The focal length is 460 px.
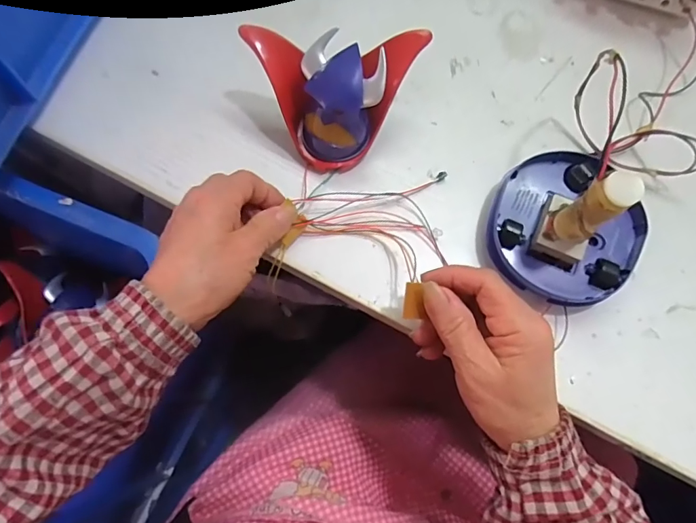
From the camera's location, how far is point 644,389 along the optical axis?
319mm

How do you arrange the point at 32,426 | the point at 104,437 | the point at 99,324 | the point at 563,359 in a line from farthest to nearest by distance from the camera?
the point at 563,359
the point at 104,437
the point at 99,324
the point at 32,426

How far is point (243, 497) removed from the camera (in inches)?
15.67

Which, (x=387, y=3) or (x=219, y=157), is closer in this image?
(x=219, y=157)

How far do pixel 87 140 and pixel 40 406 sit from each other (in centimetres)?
23.0

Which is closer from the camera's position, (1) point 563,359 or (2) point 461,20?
(1) point 563,359

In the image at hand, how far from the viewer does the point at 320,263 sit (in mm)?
339

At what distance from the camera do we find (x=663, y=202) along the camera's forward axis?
36.3cm

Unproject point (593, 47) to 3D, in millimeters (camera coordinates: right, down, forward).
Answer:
(221, -192, 410)

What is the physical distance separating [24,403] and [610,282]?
0.352 metres

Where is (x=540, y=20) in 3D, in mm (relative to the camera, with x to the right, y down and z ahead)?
(176, -221, 419)

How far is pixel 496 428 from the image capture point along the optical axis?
0.267 meters

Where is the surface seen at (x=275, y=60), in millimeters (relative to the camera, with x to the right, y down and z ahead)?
(-52, -143, 327)

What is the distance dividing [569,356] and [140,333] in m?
0.281

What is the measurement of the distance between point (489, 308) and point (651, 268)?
16.4cm

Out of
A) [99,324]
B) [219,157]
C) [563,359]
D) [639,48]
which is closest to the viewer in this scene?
[99,324]

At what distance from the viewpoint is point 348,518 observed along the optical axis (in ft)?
1.244

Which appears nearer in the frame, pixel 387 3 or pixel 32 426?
pixel 32 426

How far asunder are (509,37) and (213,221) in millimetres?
322

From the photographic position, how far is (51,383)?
21.4 cm

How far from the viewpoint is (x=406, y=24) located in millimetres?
414

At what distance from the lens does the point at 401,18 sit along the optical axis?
1.360ft

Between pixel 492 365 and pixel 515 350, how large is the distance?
16mm
